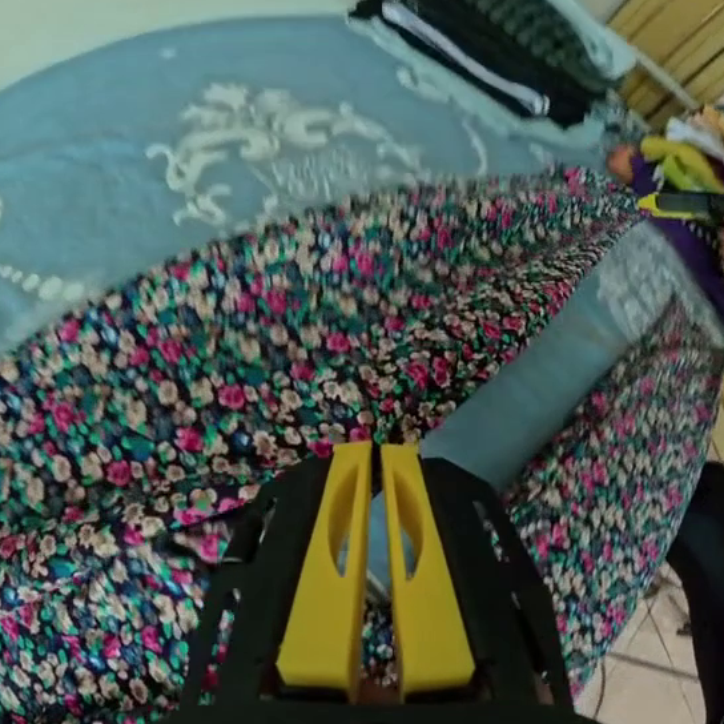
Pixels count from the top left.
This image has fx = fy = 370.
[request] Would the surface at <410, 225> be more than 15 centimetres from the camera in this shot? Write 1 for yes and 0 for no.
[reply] 1
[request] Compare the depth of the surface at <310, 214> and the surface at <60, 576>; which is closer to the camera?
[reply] the surface at <60, 576>
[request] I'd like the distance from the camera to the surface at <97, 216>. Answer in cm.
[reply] roughly 26.4 centimetres
